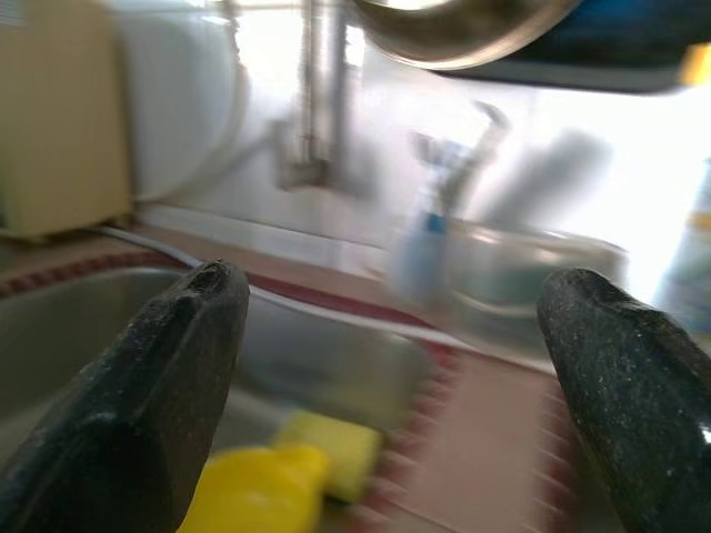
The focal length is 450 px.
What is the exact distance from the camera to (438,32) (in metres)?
0.35

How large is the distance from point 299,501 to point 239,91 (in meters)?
0.43

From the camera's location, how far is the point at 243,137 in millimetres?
528

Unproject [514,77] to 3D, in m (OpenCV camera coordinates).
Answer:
(0.134, -0.155, 0.377)

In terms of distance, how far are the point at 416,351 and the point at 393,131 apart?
218 mm

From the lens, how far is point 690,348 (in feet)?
0.22

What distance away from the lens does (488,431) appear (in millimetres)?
272

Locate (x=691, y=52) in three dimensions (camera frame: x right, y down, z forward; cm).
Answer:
(22.9, -14.2, 30.6)

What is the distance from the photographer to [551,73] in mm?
358

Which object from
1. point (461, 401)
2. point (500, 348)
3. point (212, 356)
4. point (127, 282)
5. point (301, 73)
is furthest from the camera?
point (127, 282)

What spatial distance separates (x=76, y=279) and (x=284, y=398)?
0.25m

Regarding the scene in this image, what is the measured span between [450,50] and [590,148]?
0.15 meters

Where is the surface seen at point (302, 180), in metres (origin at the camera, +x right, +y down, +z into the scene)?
(-0.052, -0.079, 0.443)

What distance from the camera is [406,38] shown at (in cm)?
37.0

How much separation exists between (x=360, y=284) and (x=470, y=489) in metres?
0.28

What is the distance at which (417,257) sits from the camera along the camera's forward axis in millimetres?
405

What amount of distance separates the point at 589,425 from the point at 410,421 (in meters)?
0.21

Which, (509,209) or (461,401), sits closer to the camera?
(461,401)

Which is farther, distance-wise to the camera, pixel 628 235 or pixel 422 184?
pixel 422 184

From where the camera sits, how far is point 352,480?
1.285ft

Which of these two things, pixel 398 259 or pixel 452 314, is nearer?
pixel 452 314

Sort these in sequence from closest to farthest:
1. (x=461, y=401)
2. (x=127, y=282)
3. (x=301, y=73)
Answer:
(x=461, y=401) < (x=301, y=73) < (x=127, y=282)

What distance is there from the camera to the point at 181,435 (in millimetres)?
65
